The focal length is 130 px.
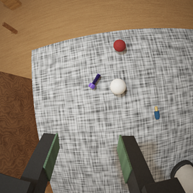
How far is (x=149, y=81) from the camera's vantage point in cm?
33.6

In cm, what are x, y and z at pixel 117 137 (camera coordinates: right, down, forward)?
(6.1, 11.6, 34.4)

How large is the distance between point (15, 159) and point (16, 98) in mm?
356

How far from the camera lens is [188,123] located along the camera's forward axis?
1.037ft

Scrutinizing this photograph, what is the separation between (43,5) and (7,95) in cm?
133.1

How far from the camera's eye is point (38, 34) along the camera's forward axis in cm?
120.2

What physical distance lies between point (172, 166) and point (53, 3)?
1.789 metres

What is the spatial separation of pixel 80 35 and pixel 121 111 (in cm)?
104.4

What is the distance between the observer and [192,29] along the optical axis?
315 mm

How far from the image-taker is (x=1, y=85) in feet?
1.761

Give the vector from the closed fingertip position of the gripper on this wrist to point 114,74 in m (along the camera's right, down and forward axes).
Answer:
(0.057, -0.100, 0.250)

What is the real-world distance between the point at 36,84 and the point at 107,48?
0.815 ft

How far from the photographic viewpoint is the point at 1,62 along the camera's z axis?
4.169 feet

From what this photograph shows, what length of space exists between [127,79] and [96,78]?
0.089m

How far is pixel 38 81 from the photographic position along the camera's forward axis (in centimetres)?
37.9

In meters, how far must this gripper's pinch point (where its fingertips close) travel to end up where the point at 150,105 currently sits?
0.283

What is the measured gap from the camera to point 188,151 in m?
0.312

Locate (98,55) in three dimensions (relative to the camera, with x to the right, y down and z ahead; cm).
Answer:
(0.7, -11.8, 35.6)

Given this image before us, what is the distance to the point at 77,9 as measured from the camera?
1152 millimetres

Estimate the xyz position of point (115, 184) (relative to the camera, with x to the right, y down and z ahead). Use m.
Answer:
(0.064, 0.287, 0.340)
